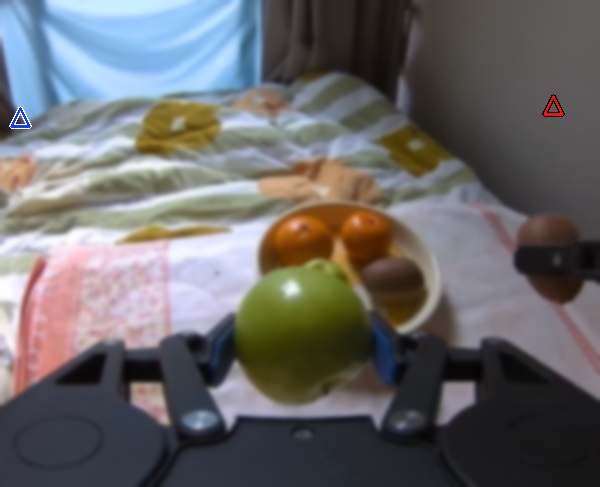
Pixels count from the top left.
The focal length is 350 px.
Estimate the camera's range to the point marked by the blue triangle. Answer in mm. about 1090 millimeters
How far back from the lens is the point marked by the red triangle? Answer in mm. about 743 millimeters
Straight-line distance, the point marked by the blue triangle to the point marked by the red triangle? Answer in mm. about 1977 millimeters
